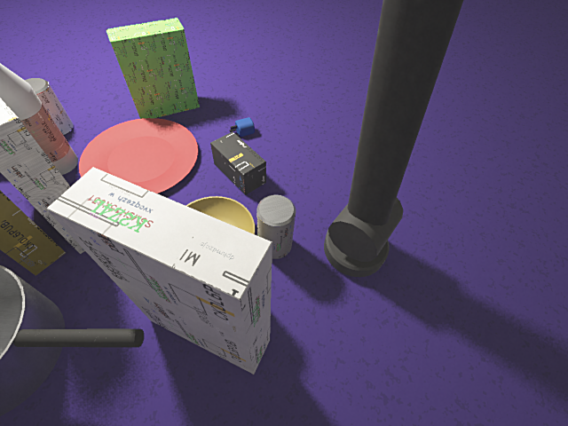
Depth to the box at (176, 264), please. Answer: 26.2 cm.
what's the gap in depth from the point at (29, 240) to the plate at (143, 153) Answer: 23.1 cm.
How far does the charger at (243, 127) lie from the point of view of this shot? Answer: 79.8 cm.
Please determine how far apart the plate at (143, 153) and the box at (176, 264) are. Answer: 59.4 cm.
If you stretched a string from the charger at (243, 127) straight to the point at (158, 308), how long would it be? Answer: 50.5 cm.
